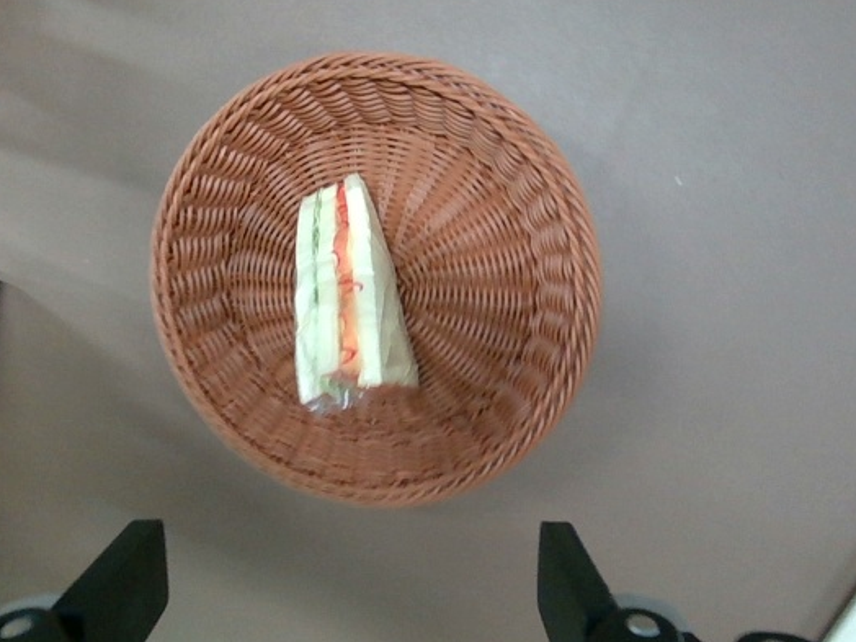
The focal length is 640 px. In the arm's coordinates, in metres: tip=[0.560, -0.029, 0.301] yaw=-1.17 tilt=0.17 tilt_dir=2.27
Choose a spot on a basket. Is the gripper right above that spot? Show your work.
Basket: at (508, 255)
Spot straight below the gripper: (449, 315)
Offset right in the picture ≈ 0.039 m
Offset up in the picture ≈ 0.041 m
Picture right, in the arm's axes = (cos(yaw), sin(yaw)) = (cos(-1.17), sin(-1.17)) = (0.390, -0.921)
Picture up, in the arm's axes = (-sin(yaw), cos(yaw)) = (0.921, 0.390)
Move = offset right × picture right + offset up × picture up = 0.039 × (0.390, -0.921) + 0.041 × (0.921, 0.390) = (0.053, -0.020) m
Goal = tip + move = (0.560, -0.029) + (0.053, -0.020) = (0.613, -0.049) m
Distance to move = √(0.053² + (-0.020)²) = 0.057 m
Lined up (within 0.02 m)? 0.057 ≥ 0.02, so no
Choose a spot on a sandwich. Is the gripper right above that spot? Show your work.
Sandwich: at (350, 303)
Spot straight below the gripper: (449, 315)
Offset right in the picture ≈ -0.049 m
Offset up in the picture ≈ 0.023 m
Picture right, in the arm's axes = (cos(yaw), sin(yaw)) = (cos(-1.17), sin(-1.17)) = (0.390, -0.921)
Picture up, in the arm's axes = (-sin(yaw), cos(yaw)) = (0.921, 0.390)
Move = offset right × picture right + offset up × picture up = -0.049 × (0.390, -0.921) + 0.023 × (0.921, 0.390) = (0.002, 0.054) m
Goal = tip + move = (0.560, -0.029) + (0.002, 0.054) = (0.562, 0.025) m
Distance to move = √(0.002² + 0.054²) = 0.054 m
Lined up (within 0.02 m)? 0.054 ≥ 0.02, so no
